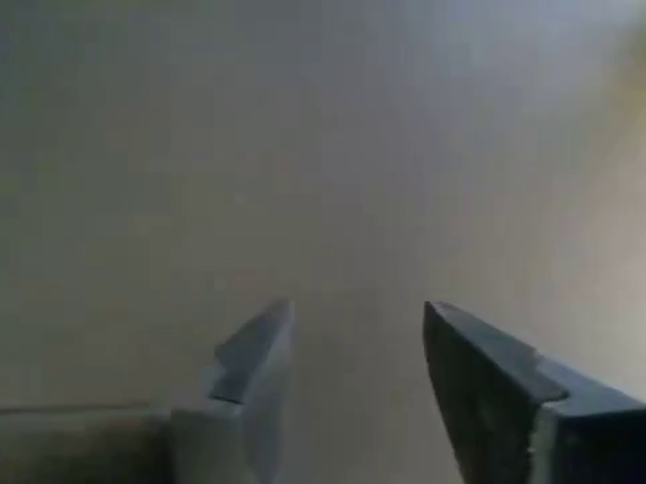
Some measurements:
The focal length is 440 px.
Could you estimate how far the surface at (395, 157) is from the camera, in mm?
In this image, the depth of the surface at (395, 157) is roughly 168 mm.

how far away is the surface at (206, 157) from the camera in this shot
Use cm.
The depth of the surface at (206, 157) is 16 cm.

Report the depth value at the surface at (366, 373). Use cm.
The surface at (366, 373) has a depth from the camera of 15 cm.

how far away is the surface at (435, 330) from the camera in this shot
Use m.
The surface at (435, 330) lies at roughly 0.09 m from the camera.

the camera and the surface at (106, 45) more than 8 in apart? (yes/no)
no

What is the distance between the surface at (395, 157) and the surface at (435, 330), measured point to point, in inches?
The 3D distance between the surface at (395, 157) and the surface at (435, 330) comes to 4 in.

